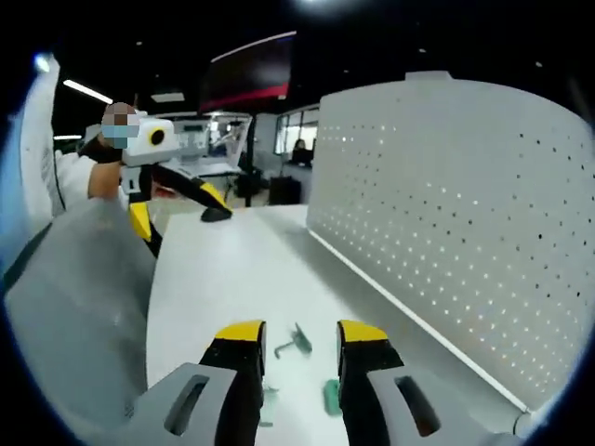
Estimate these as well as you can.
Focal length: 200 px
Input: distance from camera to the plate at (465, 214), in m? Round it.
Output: 0.18 m
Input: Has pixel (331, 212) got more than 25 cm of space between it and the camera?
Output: yes
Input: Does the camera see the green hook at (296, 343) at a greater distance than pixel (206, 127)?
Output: no
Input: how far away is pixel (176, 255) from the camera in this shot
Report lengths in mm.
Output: 352 mm
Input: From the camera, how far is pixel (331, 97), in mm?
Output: 385 mm
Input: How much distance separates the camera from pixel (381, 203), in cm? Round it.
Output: 31 cm
